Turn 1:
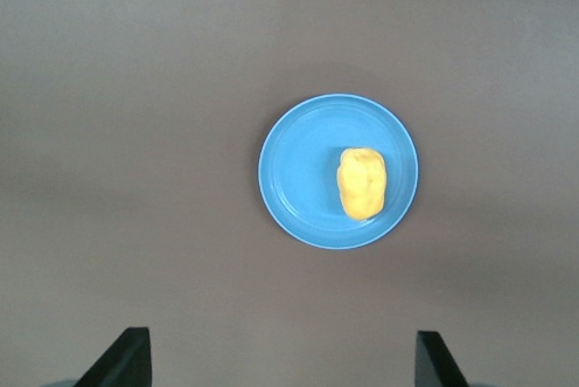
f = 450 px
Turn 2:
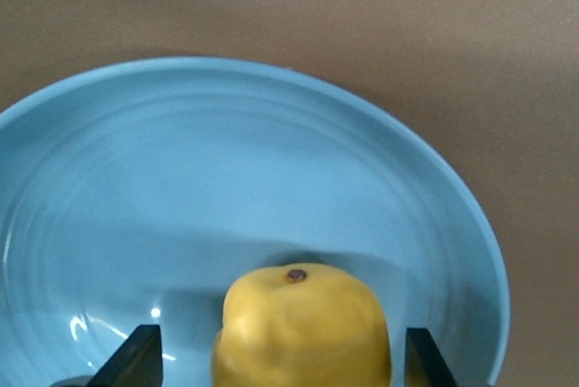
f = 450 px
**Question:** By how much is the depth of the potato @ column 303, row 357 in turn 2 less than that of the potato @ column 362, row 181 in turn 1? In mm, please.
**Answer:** 402

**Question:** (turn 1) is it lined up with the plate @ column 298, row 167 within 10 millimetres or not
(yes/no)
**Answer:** no

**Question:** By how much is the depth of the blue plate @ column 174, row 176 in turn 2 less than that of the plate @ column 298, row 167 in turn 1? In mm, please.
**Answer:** 426

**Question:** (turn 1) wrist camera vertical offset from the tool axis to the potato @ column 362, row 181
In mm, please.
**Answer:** up 10

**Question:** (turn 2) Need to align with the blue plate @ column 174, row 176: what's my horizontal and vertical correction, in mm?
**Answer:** left 36 / up 61

